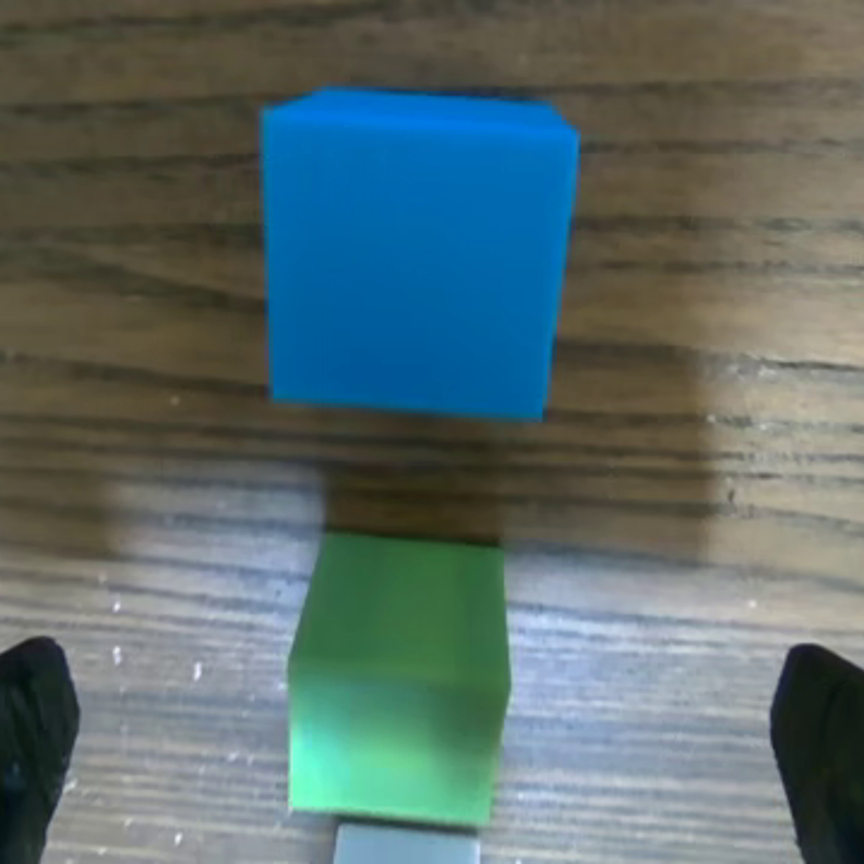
Q: Which vertical adjustment, up or down in the camera picture, aims the jaws straight at the blue top cube near [418, 183]?
A: up
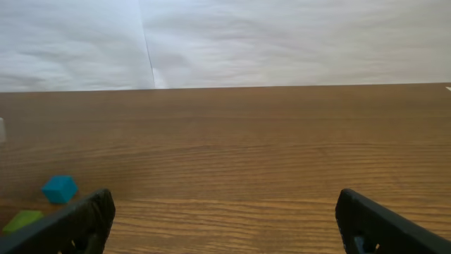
Q: Which vertical adjustment, up or down in the camera picture, aims the jaws straight at the green cube near [27, 216]?
A: down
